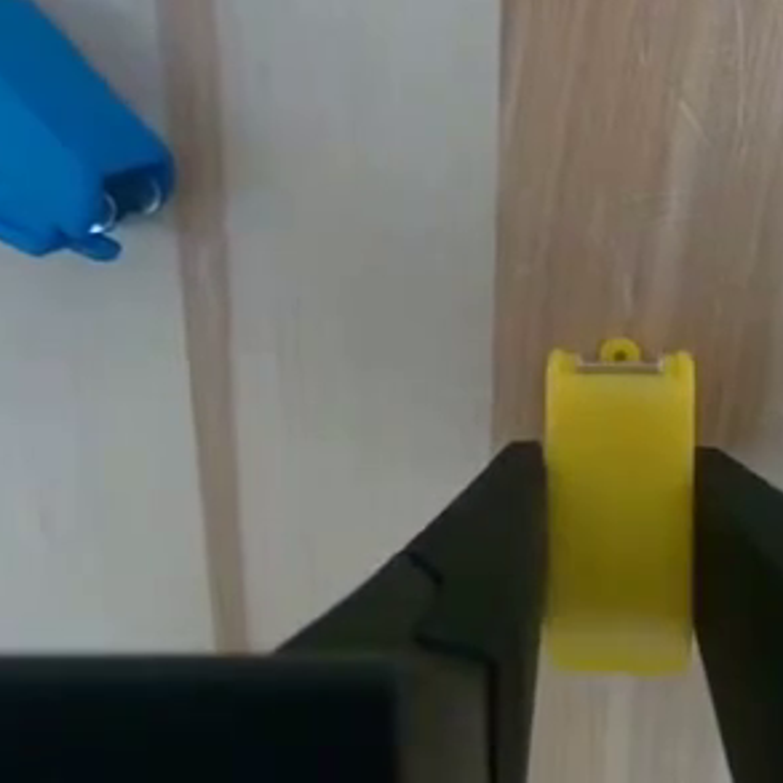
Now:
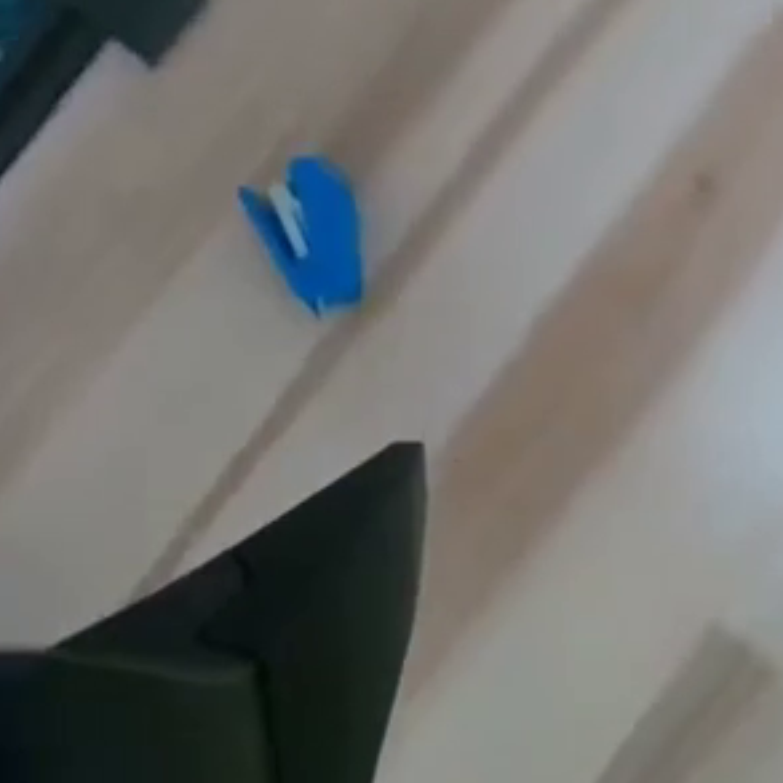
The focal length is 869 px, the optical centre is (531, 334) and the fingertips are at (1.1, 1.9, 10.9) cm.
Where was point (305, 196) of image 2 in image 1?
out of view
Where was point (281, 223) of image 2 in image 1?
out of view
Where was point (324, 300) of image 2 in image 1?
[95, 213]
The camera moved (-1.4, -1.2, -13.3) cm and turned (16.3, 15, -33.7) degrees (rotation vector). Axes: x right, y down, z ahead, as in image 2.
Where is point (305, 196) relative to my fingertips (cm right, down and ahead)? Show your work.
Match in image 1: out of view, so can't triangulate
Estimated depth ≈ 22.1 cm
Right of the camera = (x − centre x) × depth ÷ focal length = (305 − 531) × 22.1 ÷ 869 = -5.7 cm
Down from the camera = (y − centre y) × depth ÷ focal length = (196 − 334) × 22.1 ÷ 869 = -3.5 cm
From the fingertips = (right, down, depth) − fingertips = (-5.7, -3.5, 22.1) − (1.1, 1.9, 10.9) = (-6.8, -5.4, 11.2) cm
Between the fingers? no
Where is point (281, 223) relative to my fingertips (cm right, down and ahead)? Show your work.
Match in image 1: out of view, so can't triangulate
Estimated depth ≈ 22.6 cm
Right of the camera = (x − centre x) × depth ÷ focal length = (281 − 531) × 22.6 ÷ 869 = -6.5 cm
Down from the camera = (y − centre y) × depth ÷ focal length = (223 − 334) × 22.6 ÷ 869 = -2.9 cm
From the fingertips = (right, down, depth) − fingertips = (-6.5, -2.9, 22.6) − (1.1, 1.9, 10.9) = (-7.6, -4.8, 11.7) cm
Between the fingers? no
